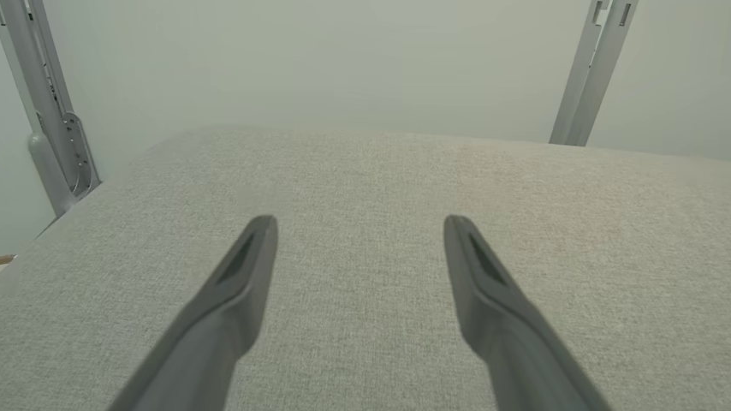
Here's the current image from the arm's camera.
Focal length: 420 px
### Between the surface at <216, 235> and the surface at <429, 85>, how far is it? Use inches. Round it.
About 22 inches.

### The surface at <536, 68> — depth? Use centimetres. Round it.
I'd say 75 centimetres.

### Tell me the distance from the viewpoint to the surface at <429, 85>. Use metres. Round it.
The surface at <429, 85> sits about 0.77 metres away.

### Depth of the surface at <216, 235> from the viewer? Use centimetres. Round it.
That's 31 centimetres.

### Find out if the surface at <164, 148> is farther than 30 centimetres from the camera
yes

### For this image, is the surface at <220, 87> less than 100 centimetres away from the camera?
yes

